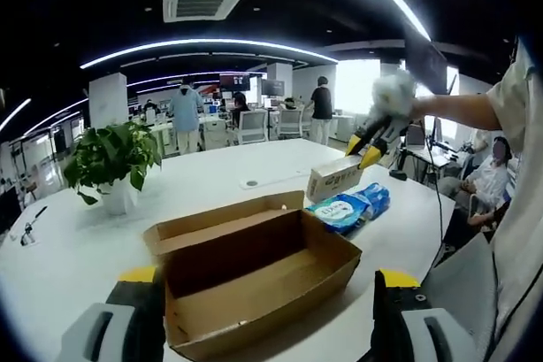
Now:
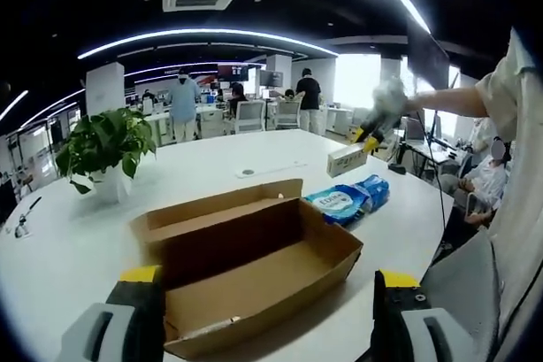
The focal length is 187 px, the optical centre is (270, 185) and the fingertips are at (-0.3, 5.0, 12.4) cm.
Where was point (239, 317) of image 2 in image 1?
[246, 321]
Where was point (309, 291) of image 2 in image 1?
[312, 295]
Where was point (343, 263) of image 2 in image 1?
[343, 269]
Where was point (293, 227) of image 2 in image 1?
[295, 236]
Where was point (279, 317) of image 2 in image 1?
[284, 320]
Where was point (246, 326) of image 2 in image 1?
[253, 328]
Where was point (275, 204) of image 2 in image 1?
[279, 215]
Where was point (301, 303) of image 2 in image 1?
[305, 306]
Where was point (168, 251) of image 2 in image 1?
[175, 261]
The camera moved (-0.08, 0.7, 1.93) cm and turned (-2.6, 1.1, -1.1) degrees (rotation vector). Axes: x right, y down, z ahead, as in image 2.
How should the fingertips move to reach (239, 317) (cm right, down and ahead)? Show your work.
Same point in image 1: (246, 321)
Lens distortion: too large to triangulate
Estimated depth ≈ 19.8 cm
Right of the camera ≈ -4.1 cm
Down from the camera ≈ 17.3 cm
From the fingertips = (right, down, depth) - fingertips = (-4.1, 17.3, 19.8) - (-0.3, 5.0, 12.4) = (-3.8, 12.3, 7.4) cm
Between the fingers? no
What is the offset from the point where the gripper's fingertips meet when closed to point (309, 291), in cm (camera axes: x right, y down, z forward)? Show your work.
Same point in image 1: (312, 295)
Lens distortion: too large to triangulate
Estimated depth ≈ 19.8 cm
Right of the camera ≈ 4.6 cm
Down from the camera ≈ 12.9 cm
From the fingertips = (right, down, depth) - fingertips = (4.6, 12.9, 19.8) - (-0.3, 5.0, 12.4) = (4.9, 7.9, 7.4) cm
Between the fingers? no
